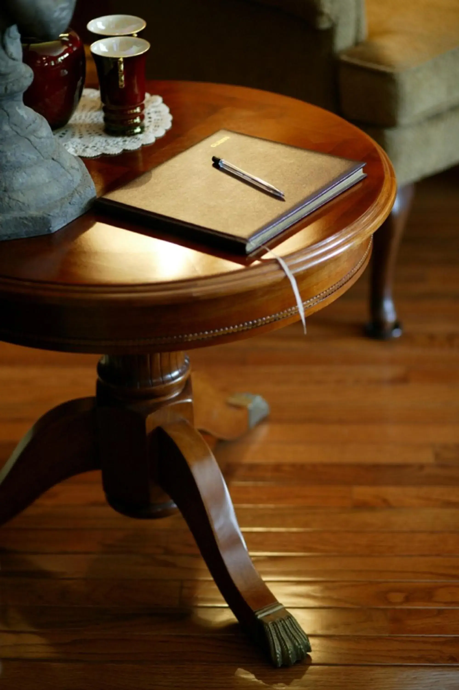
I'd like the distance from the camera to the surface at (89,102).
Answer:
Close to 220.1 cm.
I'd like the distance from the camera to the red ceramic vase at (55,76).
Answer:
Close to 202.5 cm.
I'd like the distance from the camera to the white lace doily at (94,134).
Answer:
Close to 209.9 cm.
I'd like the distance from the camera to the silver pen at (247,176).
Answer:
Close to 191.2 cm.
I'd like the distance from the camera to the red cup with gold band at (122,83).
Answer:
Close to 205.0 cm.
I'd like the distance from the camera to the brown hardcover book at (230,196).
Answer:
Close to 187.5 cm.
